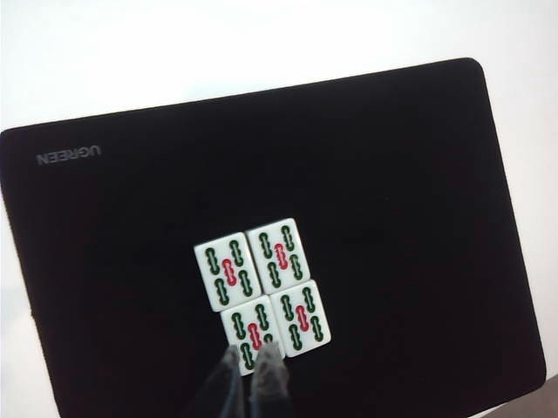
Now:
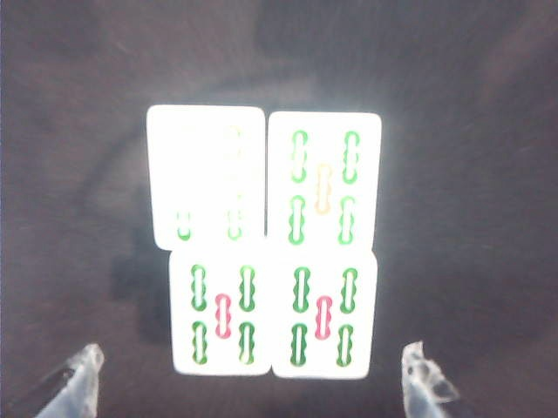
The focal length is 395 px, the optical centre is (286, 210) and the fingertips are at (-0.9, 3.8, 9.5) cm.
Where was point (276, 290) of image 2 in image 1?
[275, 312]
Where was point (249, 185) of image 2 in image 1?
[248, 265]
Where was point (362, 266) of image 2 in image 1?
[310, 285]
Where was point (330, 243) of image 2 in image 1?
[292, 280]
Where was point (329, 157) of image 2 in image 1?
[278, 241]
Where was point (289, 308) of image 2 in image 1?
[285, 319]
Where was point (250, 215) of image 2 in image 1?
[252, 280]
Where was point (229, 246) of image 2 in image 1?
[247, 298]
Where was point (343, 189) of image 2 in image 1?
[289, 253]
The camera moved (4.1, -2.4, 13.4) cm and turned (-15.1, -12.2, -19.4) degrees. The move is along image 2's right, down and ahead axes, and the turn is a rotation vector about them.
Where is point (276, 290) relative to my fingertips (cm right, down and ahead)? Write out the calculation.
Same point in image 1: (275, 312)
Lens distortion: small
Without the rotation = (275, 312) rotated by (15.1, 12.2, 19.4) degrees = (342, 213)
Disparity in y = 213 - 290 = -77 px
Pixels from centre = 213 - 210 = 3 px
Depth = (focal length · move down - pixels from centre · move ahead) / disparity = (395 · (-2.4) - 3 · 13.4) / (-77) = (-948 - 40.2) / (-77) = -988.2 / (-77) = 12.8 cm
Right of the camera = (x - centre x) · depth / focal length = (276 - 286) · 12.8 / 395 = -0.3 cm
Down from the camera = (y - centre y) · depth / focal length = (290 - 210) · 12.8 / 395 = 2.6 cm
Offset = (right, down, depth) - fingertips = (-0.3, 2.6, 12.8) - (-0.9, 3.8, 9.5) = (0.6, -1.2, 3.3) cm
Would the fingertips close on that exact spot? no
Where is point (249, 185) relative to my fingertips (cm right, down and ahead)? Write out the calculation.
Same point in image 1: (248, 265)
Lens distortion: small
Without the rotation = (248, 265) rotated by (15.1, 12.2, 19.4) degrees = (333, 160)
Disparity in x = 333 - 249 = 84 px
Pixels from centre = 333 - 286 = 47 px
Depth = (focal length · move right - pixels from centre · move ahead) / disparity = (395 · 4.1 - 47 · 13.4) / 84 = (1619.5 - 629.8) / 84 = 989.7 / 84 = 11.8 cm
Right of the camera = (x - centre x) · depth / focal length = (249 - 286) · 11.8 / 395 = -1.1 cm
Down from the camera = (y - centre y) · depth / focal length = (185 - 210) · 11.8 / 395 = -0.7 cm
Offset = (right, down, depth) - fingertips = (-1.1, -0.7, 11.8) - (-0.9, 3.8, 9.5) = (-0.2, -4.5, 2.3) cm
Would the fingertips close on that exact spot? no
